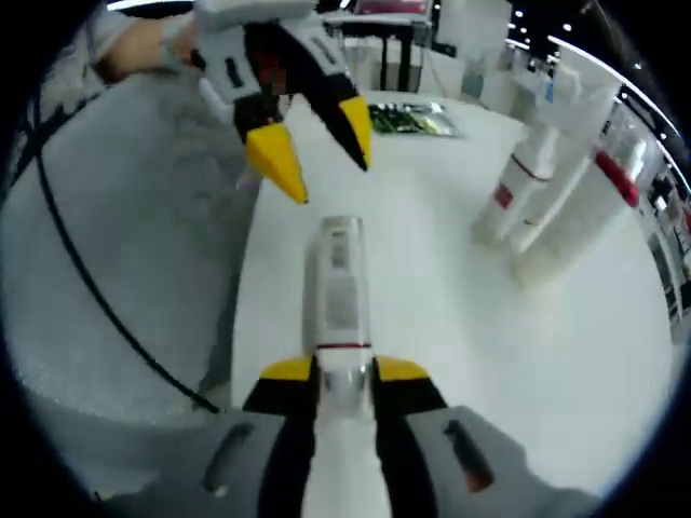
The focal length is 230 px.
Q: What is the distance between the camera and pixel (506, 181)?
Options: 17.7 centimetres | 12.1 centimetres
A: 12.1 centimetres
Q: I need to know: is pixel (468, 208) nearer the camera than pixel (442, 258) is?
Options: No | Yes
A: No
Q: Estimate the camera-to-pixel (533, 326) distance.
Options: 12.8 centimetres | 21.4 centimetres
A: 12.8 centimetres
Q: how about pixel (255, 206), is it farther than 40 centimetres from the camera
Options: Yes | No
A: No
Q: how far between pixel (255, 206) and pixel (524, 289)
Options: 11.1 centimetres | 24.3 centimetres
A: 24.3 centimetres
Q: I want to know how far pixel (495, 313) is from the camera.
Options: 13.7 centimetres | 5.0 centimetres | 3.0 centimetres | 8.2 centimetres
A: 13.7 centimetres
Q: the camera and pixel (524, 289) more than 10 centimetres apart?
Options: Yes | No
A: Yes
